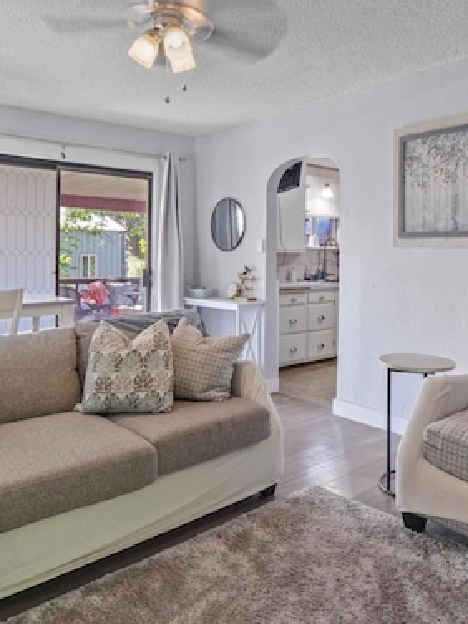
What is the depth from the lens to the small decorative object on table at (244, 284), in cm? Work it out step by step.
Edges: (243, 265), (243, 298)
Physical span across the line of sight ~ 30.4 cm
Span in the image = 298 - 265 = 33 px
Focal length ~ 540 px
Distance = focal length * physical span / span in the image = 540 * 30.4 / 33 = 497.5 cm
